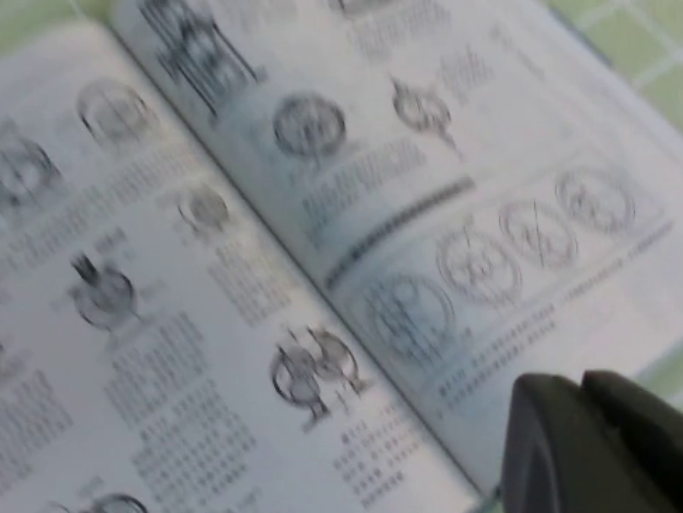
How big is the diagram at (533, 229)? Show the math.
Actual size ≈ 3.6 cm
Edge pixels: (507, 203), (569, 266)
Size in the image = √((569 − 507)² + (266 − 203)²) = 88 px
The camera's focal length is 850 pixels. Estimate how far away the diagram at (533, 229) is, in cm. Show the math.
Distance = focal length × actual size ÷ size in the image = 850 × 3.6 ÷ 88 = 34.8 cm
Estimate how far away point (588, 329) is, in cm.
33.7
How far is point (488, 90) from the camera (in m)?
0.409
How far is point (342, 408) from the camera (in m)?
0.324
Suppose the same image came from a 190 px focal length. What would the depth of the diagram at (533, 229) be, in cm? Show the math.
Distance = focal length × actual size ÷ size in the image = 190 × 3.6 ÷ 88 = 7.8 cm
